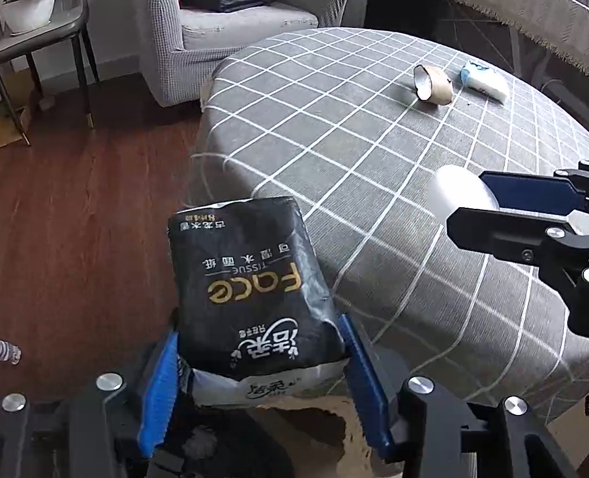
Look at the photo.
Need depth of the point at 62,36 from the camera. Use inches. 31.3
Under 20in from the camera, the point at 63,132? no
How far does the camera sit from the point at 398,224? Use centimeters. 18.1
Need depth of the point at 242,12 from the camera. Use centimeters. 97.0
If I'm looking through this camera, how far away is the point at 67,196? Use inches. 33.8
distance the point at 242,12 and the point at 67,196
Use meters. 0.831
